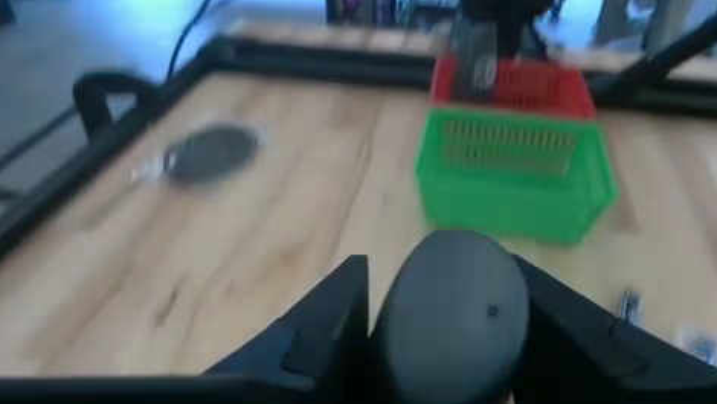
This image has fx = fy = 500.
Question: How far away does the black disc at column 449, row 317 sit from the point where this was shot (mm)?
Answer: 74 mm

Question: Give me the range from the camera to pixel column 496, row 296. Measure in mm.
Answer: 76 mm

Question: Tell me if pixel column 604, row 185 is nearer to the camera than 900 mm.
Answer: yes

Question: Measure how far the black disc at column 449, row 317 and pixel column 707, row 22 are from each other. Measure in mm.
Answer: 567 mm

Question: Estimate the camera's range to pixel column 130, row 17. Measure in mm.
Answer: 3175 mm

